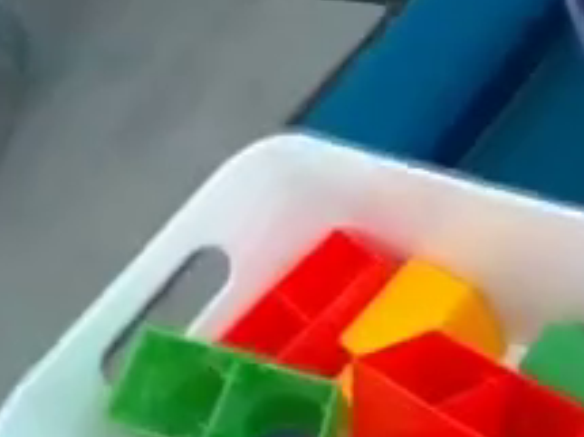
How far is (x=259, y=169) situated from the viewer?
0.999 feet

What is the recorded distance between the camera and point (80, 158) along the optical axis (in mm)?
2649

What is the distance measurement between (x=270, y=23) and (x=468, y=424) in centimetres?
246.8

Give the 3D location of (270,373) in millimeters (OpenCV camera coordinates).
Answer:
(-6, 44, 256)

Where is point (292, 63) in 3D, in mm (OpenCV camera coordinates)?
(14, -396, 2399)

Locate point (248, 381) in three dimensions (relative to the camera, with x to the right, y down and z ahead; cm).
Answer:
(-1.2, 4.7, 26.1)

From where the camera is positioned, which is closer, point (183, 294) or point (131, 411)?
point (131, 411)

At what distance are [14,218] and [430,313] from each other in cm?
247.5

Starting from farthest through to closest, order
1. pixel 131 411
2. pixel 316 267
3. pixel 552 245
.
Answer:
pixel 316 267 → pixel 131 411 → pixel 552 245

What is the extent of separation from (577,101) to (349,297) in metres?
0.15

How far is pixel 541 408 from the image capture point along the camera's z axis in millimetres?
208

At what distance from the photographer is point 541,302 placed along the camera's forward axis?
0.24 m

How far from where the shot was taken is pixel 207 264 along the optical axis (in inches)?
12.44

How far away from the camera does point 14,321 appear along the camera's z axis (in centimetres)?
227.5

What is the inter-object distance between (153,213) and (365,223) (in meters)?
2.02

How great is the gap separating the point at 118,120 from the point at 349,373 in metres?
2.50

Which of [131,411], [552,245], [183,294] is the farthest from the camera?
[183,294]

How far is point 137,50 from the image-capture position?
2927 millimetres

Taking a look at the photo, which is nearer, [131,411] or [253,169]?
[131,411]

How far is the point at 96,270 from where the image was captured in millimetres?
2243

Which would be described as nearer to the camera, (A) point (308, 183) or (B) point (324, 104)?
(A) point (308, 183)

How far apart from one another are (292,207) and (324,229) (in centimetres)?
1.3

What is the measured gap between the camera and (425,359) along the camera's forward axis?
232mm
